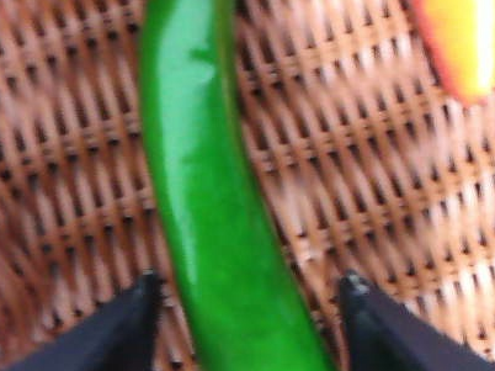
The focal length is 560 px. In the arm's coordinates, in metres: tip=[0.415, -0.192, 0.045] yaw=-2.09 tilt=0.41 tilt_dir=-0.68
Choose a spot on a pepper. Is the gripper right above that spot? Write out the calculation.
Pepper: at (218, 201)
Where the gripper would land: (254, 311)
Error right in the picture ≈ -0.008 m
Error up in the picture ≈ 0.024 m
Picture right, in the arm's axes = (cos(yaw), sin(yaw)) = (cos(-2.09), sin(-2.09)) = (-0.496, -0.868)
Picture up, in the arm's axes = (-sin(yaw), cos(yaw)) = (0.868, -0.496)
Move = error right * picture right + error up * picture up = -0.008 * (-0.496, -0.868) + 0.024 * (0.868, -0.496) = (0.025, -0.005) m
Target = tip + move = (0.415, -0.192) + (0.025, -0.005) = (0.440, -0.197) m
Distance to move = sqrt(0.025^2 + (-0.005)^2) = 0.025 m
Lined up (within 0.02 m)? 0.025 >= 0.02, so no
